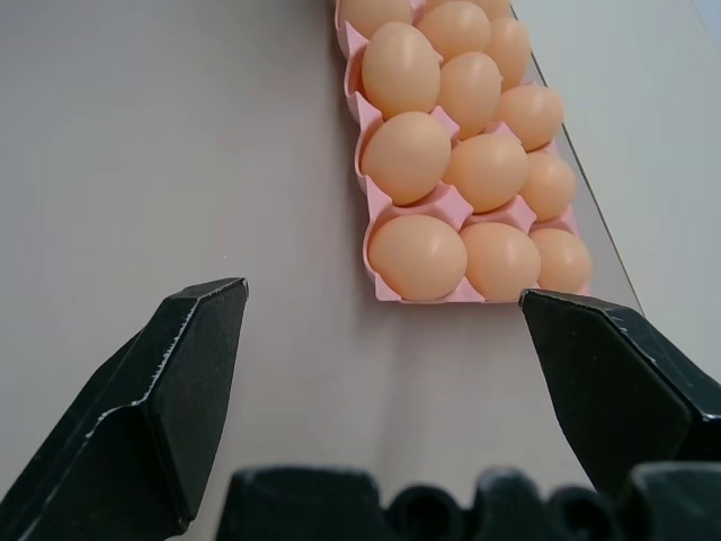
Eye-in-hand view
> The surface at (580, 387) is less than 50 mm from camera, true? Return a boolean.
False
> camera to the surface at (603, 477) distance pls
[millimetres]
74 mm.
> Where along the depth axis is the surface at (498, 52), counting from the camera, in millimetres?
266 mm.
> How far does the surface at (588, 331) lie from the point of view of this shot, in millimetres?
75 mm.
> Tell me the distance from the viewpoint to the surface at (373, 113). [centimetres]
20.7 cm.
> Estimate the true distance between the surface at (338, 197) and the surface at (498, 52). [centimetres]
14.1 cm.
